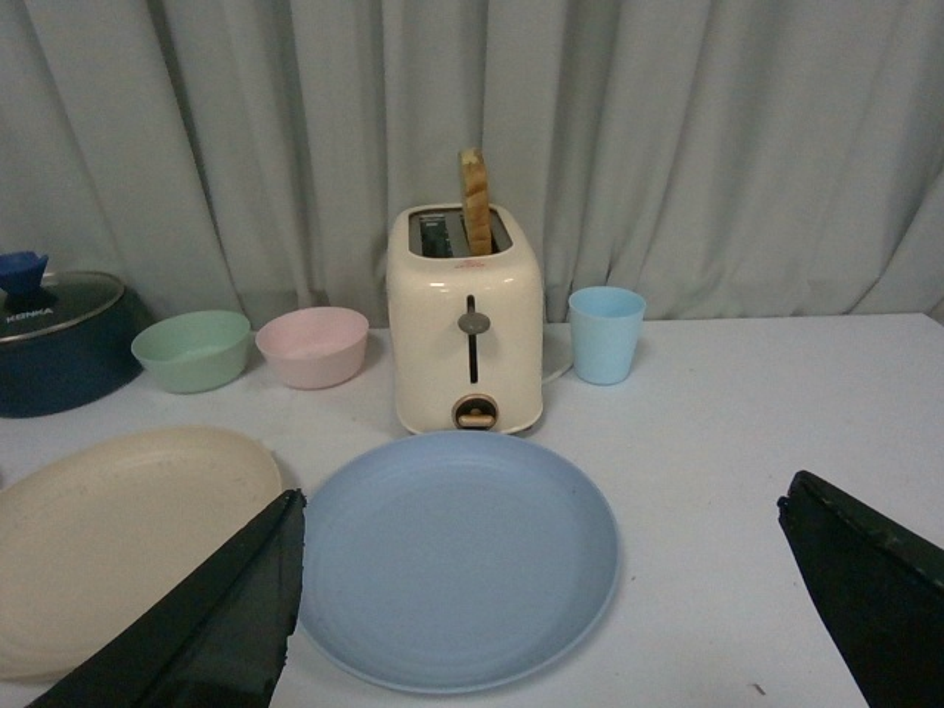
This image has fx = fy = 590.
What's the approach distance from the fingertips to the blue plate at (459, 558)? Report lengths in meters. 0.212
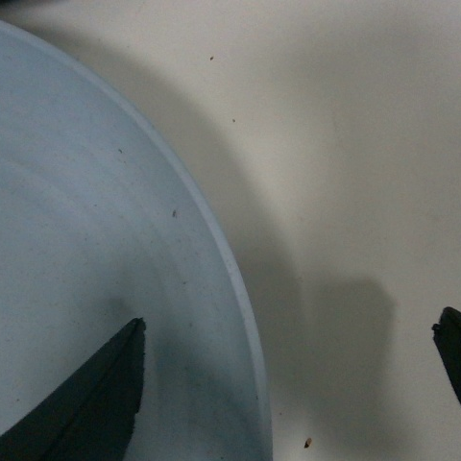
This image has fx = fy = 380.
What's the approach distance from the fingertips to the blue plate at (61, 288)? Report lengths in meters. 0.009
